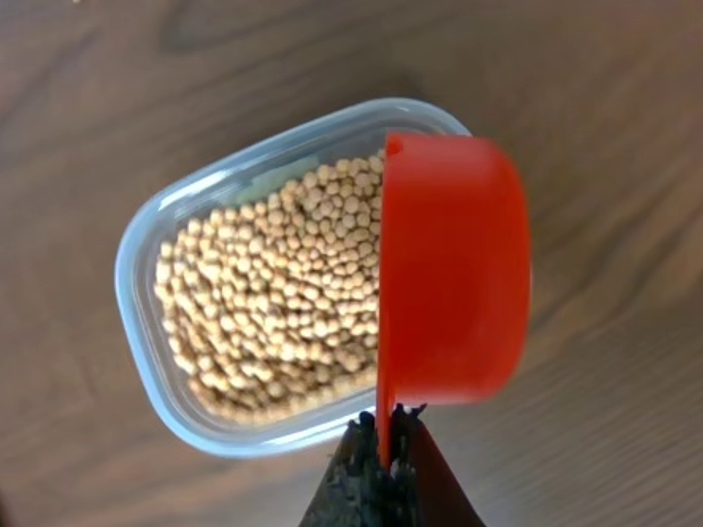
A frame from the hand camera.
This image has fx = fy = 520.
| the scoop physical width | 0.028 metres |
